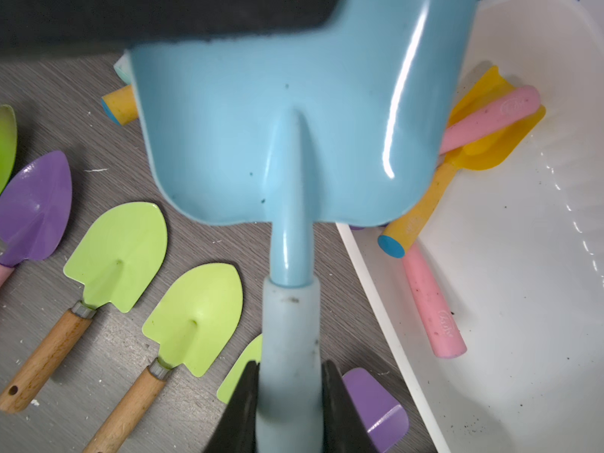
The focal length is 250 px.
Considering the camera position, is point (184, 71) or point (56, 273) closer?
point (184, 71)

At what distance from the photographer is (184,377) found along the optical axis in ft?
0.773

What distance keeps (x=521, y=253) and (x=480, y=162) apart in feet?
0.313

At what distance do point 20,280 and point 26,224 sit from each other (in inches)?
2.05

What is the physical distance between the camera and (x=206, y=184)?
2.93 inches

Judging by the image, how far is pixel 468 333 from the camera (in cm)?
25.0

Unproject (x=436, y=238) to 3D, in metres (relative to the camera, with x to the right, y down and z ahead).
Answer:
(0.132, 0.011, 0.255)

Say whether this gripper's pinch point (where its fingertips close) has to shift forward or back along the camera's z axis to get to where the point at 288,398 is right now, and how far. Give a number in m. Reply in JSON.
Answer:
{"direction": "back", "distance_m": 0.027}

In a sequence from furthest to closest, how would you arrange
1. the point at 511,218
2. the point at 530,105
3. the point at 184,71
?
the point at 511,218 > the point at 530,105 > the point at 184,71

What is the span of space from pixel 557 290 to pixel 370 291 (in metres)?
0.214

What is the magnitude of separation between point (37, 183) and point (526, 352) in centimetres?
49.2

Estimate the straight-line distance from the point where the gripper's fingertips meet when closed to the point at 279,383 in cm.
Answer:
2.9

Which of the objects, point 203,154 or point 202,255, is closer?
point 203,154

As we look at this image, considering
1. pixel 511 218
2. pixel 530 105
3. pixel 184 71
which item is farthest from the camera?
pixel 511 218

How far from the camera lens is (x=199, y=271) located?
241mm

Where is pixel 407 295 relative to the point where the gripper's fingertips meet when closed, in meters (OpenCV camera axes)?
(0.097, 0.006, 0.136)

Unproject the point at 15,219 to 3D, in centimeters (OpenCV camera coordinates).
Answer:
(-28.0, -0.6, 23.5)

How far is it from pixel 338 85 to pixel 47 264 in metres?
0.320

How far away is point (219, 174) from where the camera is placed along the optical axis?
0.243 feet

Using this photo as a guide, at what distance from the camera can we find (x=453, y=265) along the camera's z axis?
254 mm

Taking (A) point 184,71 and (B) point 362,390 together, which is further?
(B) point 362,390

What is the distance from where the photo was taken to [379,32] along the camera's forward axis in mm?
63

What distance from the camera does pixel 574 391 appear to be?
0.802ft

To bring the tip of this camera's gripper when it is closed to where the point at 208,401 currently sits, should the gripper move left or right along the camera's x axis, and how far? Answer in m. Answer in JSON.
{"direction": "left", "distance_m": 0.085}

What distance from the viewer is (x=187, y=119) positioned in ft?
0.226

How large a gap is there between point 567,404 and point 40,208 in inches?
20.53

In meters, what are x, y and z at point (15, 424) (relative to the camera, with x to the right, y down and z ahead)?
(-0.270, 0.174, 0.226)
